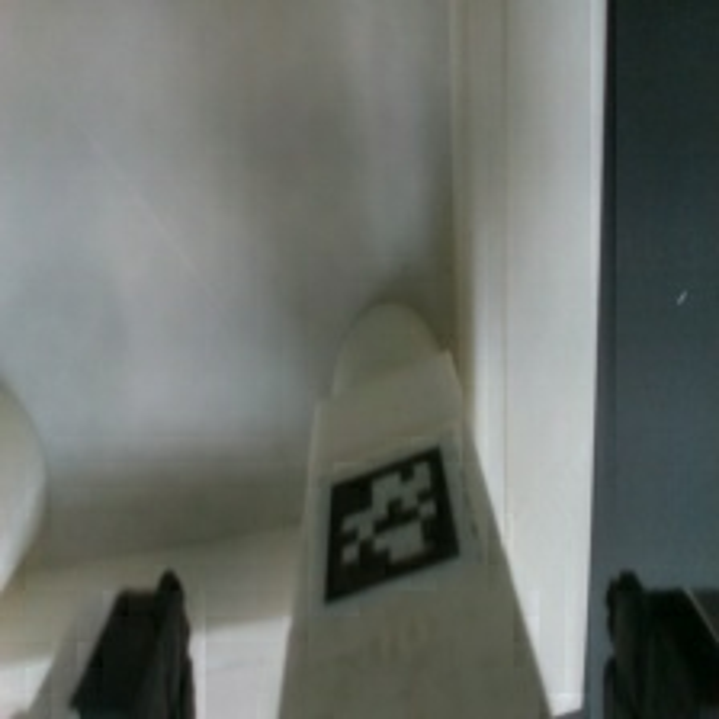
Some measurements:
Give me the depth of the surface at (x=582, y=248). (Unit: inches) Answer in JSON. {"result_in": 4.4}
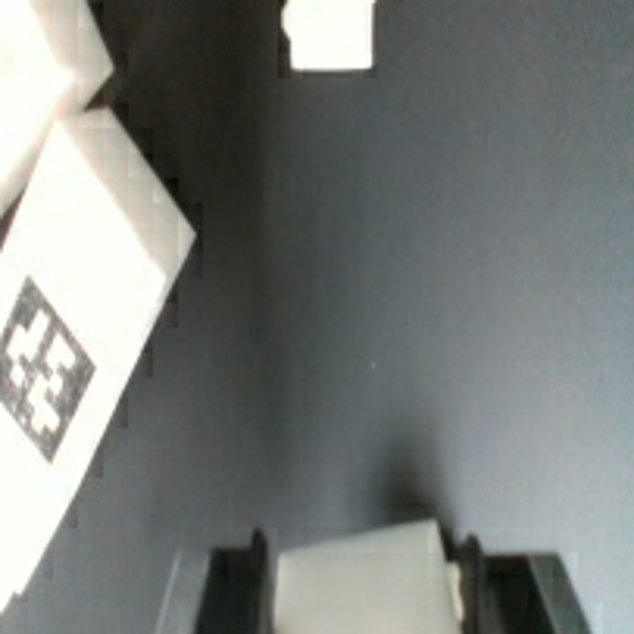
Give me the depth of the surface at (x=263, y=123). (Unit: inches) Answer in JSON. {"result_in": 5.5}
